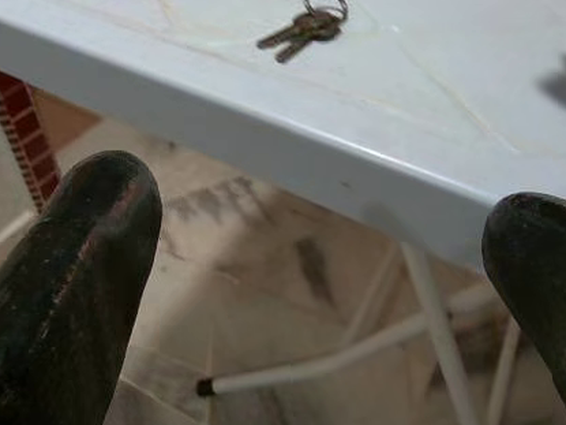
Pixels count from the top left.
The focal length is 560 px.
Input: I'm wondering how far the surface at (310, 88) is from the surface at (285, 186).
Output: 0.048 meters.
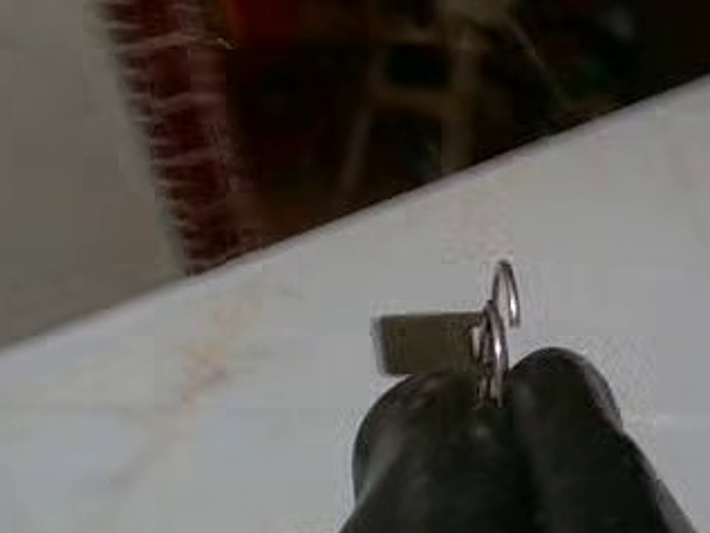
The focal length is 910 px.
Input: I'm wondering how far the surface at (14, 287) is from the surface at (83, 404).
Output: 0.489 meters.
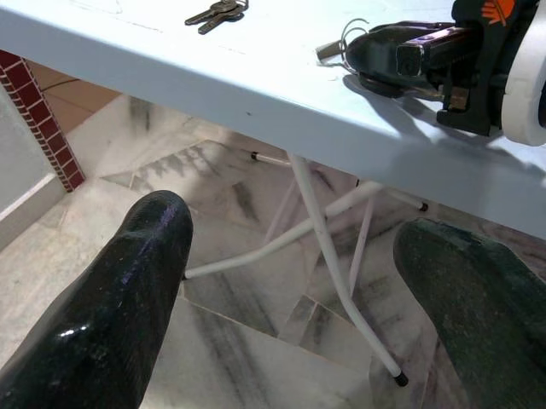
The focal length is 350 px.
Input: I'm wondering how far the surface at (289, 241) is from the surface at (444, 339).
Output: 0.670 meters.
